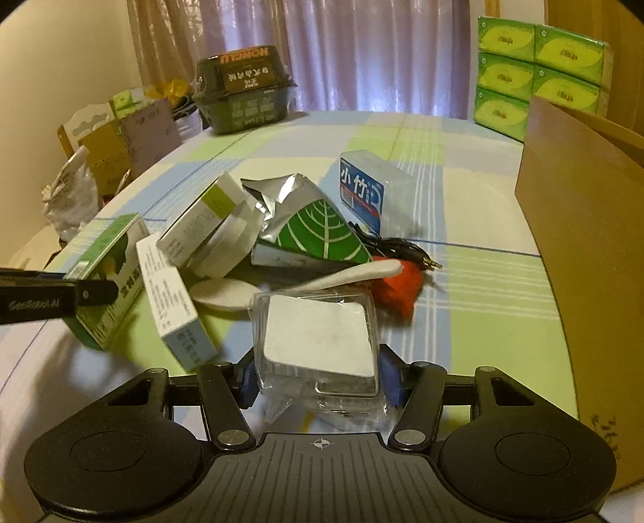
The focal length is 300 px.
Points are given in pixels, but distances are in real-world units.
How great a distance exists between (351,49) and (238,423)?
155.6 centimetres

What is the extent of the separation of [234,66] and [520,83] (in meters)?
0.536

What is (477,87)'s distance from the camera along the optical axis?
463 millimetres

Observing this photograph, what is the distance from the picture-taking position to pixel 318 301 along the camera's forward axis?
5.36 inches

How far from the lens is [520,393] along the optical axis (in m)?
0.067

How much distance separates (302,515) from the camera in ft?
0.123

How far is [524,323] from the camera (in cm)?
17.8

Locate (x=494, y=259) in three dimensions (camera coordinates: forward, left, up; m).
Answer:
(0.228, -0.149, 0.016)

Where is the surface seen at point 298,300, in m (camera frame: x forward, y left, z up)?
(0.135, 0.010, -0.010)

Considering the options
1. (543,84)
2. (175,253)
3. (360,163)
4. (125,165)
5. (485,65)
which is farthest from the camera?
(125,165)

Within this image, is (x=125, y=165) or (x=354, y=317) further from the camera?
(x=125, y=165)

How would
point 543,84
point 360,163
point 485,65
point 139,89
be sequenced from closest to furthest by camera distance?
1. point 360,163
2. point 543,84
3. point 485,65
4. point 139,89

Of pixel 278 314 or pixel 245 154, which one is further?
pixel 245 154

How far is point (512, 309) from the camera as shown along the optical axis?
189mm

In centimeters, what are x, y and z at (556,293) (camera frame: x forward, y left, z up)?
(18.6, -18.8, -1.2)

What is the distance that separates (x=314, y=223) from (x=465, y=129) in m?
0.481

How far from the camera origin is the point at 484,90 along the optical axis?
452 mm

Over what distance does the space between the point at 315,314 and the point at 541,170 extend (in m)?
0.257

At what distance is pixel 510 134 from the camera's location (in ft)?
1.473

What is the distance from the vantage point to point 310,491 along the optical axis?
0.044 meters

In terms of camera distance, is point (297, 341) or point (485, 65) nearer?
point (297, 341)

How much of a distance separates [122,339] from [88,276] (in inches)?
2.28

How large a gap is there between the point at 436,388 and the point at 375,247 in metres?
0.164
